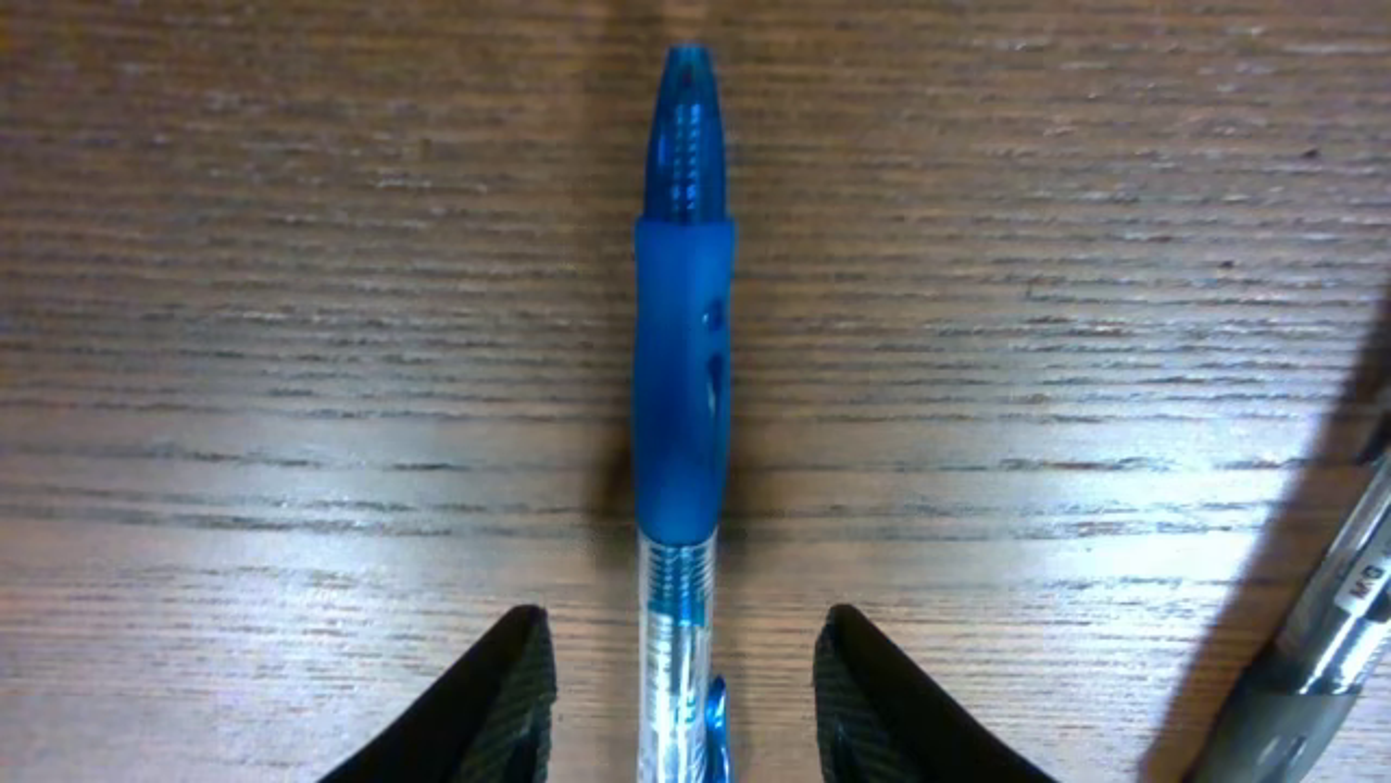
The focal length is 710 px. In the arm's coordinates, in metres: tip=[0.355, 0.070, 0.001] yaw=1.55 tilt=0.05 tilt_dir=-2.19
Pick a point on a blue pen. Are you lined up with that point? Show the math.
Blue pen: pixel (683, 373)
Spot straight below the gripper: (690, 634)
Gap right in the picture: about -0.002 m
Gap up in the picture: about 0.039 m
Picture right, in the arm's axes = (cos(yaw), sin(yaw)) = (cos(1.55), sin(1.55)) = (0.021, 1.000)
Picture up, in the arm's axes = (-sin(yaw), cos(yaw)) = (-1.000, 0.021)
Move = gap right * picture right + gap up * picture up = -0.002 * (0.021, 1.000) + 0.039 * (-1.000, 0.021) = (-0.039, -0.001) m
Target = tip + move = (0.355, 0.070) + (-0.039, -0.001) = (0.316, 0.069) m
Distance to move = sqrt((-0.039)^2 + (-0.001)^2) = 0.039 m
Lined up (within 0.02 m)? 0.039 >= 0.02, so no
